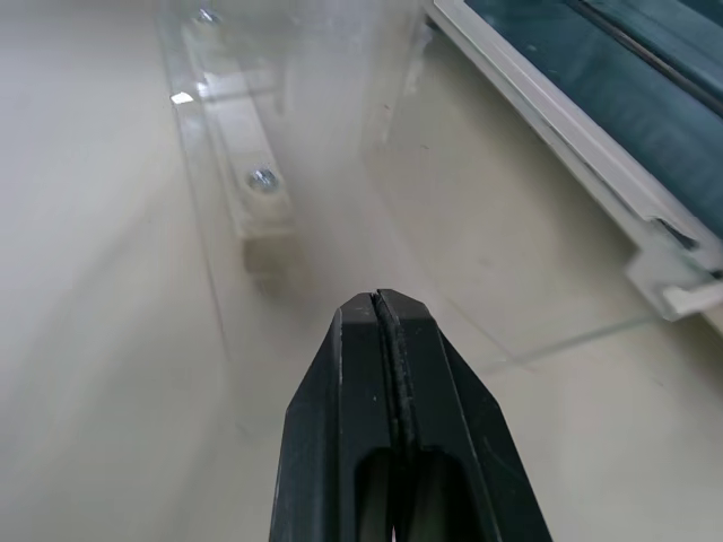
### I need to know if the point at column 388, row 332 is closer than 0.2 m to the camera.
Yes.

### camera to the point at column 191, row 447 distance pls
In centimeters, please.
12.2

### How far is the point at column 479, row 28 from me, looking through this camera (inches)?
9.1

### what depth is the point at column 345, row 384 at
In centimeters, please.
6.4

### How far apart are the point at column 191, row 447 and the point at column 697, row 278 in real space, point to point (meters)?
0.174

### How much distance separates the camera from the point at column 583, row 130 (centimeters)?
18.8

